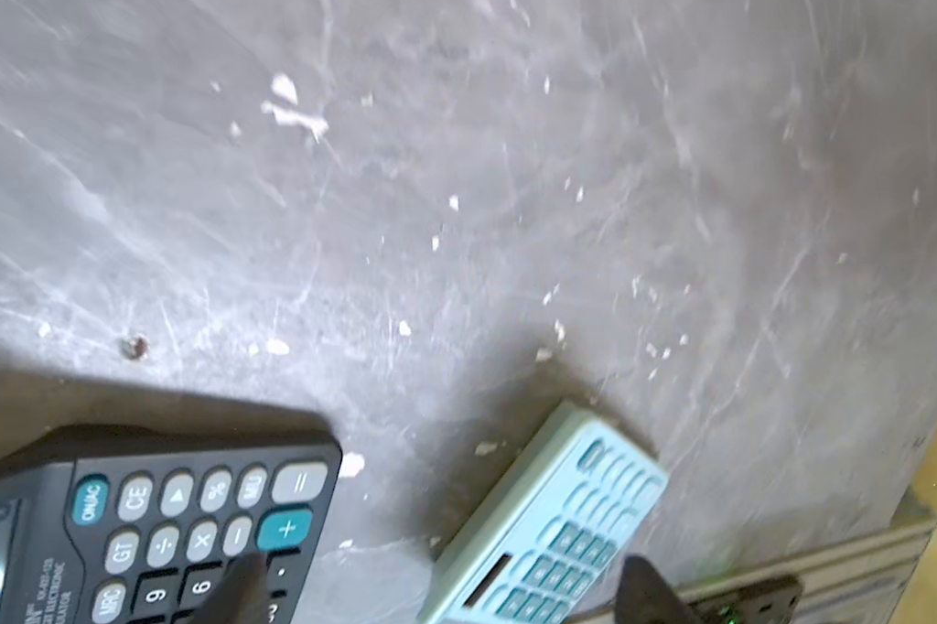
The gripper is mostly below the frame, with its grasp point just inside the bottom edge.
fingertips to the black calculator at (65,554), forward component along the approach axis only (cm)? Leave out the unit.
8.0
Need the left-right offset of the black calculator at (65,554) wrt the fingertips. [cm] Leave out the unit. Use signs: + is right.
-12.6
Sideways move to line up with the pale blue calculator at (577,493), please. [cm] Leave out the unit. Count right as positive.
7.5
What's the approach-axis offset to the pale blue calculator at (577,493) from the fingertips (cm)? Leave out the unit.
16.6
